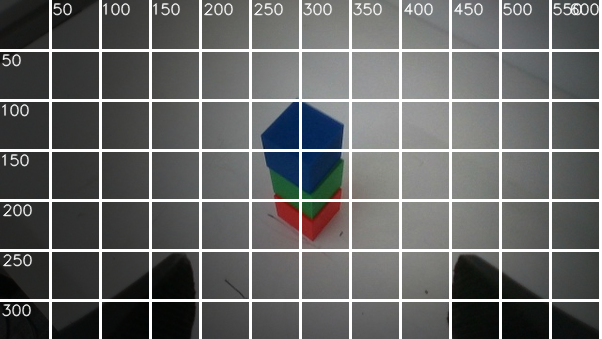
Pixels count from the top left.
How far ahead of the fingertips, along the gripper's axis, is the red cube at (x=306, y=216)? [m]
Around 0.276 metres.

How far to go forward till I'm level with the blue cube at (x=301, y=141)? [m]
Around 0.227 metres.

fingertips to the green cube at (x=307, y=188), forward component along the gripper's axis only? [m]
Around 0.236 metres.

